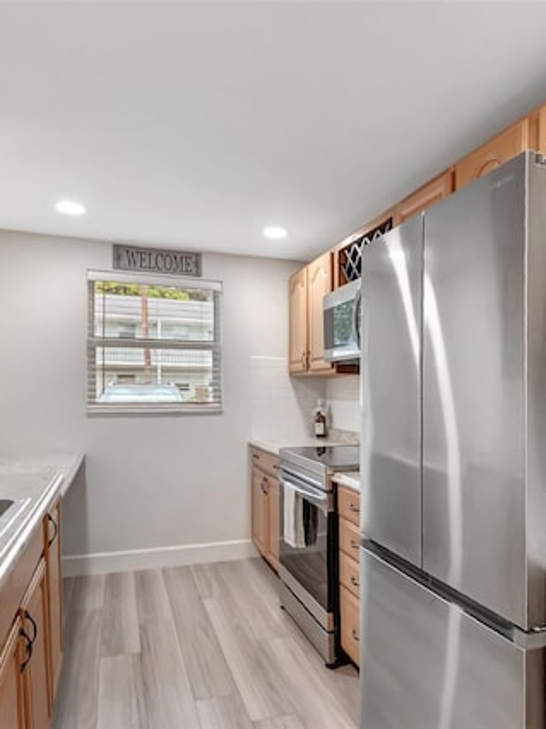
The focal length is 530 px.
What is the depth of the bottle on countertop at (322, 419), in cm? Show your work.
Endpoints: (321, 399), (321, 438)
Real size ≈ 30.5 cm
Size in pixels = 438 - 399 = 39 px
Depth = focal length * real size / size in pixels = 530 * 30.5 / 39 = 414.5 cm
